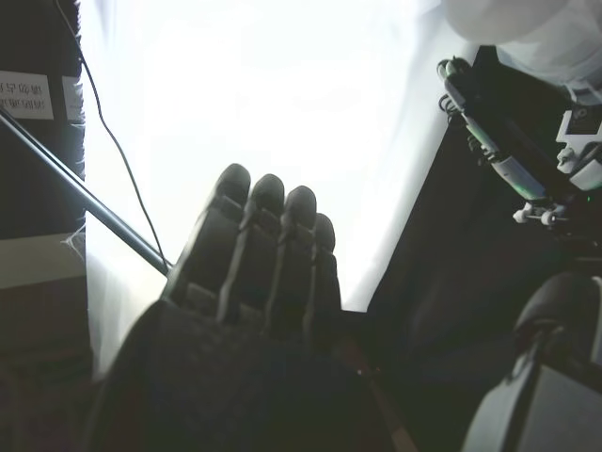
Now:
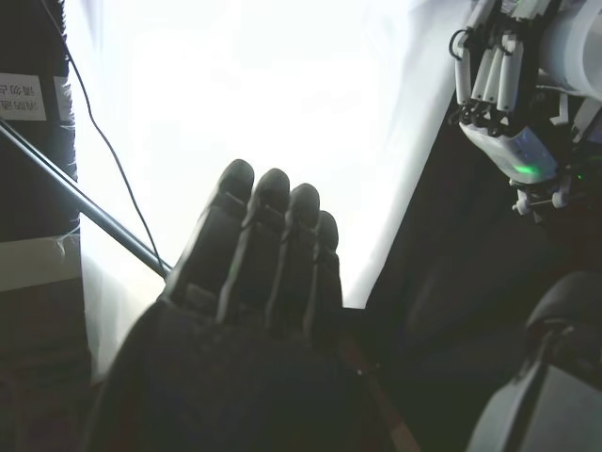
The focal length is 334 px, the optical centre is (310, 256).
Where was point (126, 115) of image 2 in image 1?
[135, 115]
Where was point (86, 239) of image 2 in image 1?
[91, 238]
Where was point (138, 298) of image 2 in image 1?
[140, 297]
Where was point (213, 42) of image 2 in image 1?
[223, 45]
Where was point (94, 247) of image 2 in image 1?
[99, 245]
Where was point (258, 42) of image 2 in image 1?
[266, 46]
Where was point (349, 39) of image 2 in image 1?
[356, 44]
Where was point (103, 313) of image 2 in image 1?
[107, 311]
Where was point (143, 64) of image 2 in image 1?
[153, 66]
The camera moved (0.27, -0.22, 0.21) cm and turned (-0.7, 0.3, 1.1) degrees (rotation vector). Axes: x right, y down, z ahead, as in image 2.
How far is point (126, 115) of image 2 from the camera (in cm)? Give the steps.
Match in image 1: (135, 115)
Lens distortion: too large to triangulate
Depth by eye ≈ 42.2 cm
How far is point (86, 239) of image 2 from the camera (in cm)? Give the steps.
Match in image 1: (91, 238)
Lens distortion: too large to triangulate
Depth by eye ≈ 44.3 cm
